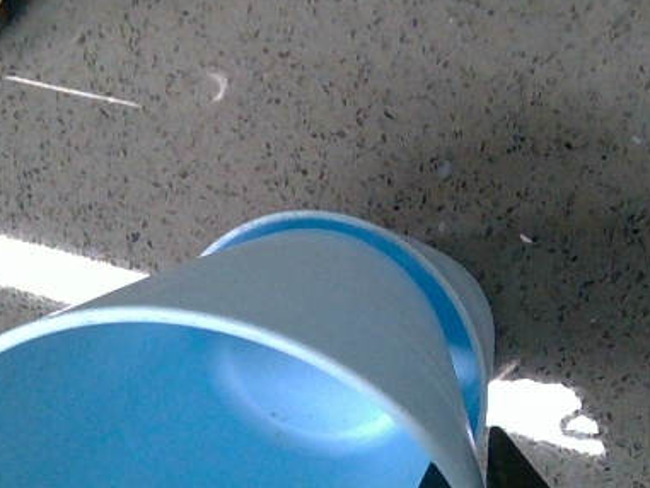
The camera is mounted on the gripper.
In the real scene, point 451,190 and point 243,323 are separated by 6 in, point to point.
In the depth comparison of point 243,323 and point 644,191, the closer one is point 243,323.
The distance from the camera to point 635,147 is 8 in.
From point 635,147 to point 130,207 it is 7 in.
Point 130,207 lies at roughly 10 in from the camera.
